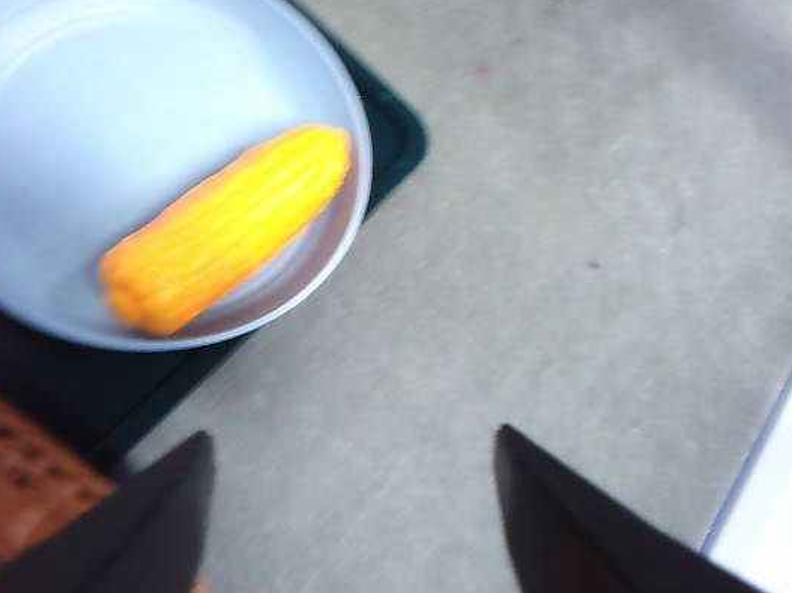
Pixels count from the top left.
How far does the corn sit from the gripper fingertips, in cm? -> 19 cm
